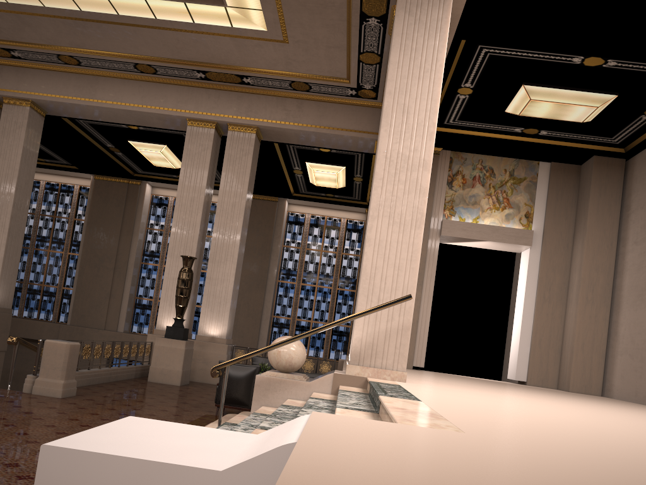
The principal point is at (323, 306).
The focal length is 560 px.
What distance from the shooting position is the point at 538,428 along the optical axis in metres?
3.46

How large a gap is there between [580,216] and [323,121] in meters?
6.48

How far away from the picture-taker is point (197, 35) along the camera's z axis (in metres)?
11.6

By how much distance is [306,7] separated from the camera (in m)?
10.1

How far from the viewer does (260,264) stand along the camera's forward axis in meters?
20.3

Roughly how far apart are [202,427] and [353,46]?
10.2 metres

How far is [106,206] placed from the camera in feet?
67.8

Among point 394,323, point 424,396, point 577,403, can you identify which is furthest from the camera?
point 577,403

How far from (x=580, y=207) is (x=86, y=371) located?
443 inches

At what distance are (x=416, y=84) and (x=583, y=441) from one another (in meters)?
5.31

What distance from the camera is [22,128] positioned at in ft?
45.9

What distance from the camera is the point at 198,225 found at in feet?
44.7

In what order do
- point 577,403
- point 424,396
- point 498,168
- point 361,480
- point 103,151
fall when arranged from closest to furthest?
point 361,480, point 424,396, point 577,403, point 498,168, point 103,151

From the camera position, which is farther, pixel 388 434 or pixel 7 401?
pixel 7 401

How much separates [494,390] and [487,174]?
7193mm

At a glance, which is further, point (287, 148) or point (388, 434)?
point (287, 148)

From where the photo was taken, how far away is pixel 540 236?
13.3 meters

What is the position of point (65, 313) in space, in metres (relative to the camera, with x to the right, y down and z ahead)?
(-9.77, 0.27, 21.12)

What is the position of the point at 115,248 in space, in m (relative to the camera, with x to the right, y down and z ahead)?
(-7.68, -2.14, 20.54)

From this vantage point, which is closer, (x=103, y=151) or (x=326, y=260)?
(x=103, y=151)

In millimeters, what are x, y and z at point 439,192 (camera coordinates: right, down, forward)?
(2821, -2762, 13472)

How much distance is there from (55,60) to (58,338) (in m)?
10.1

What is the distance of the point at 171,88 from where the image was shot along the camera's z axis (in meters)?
13.7
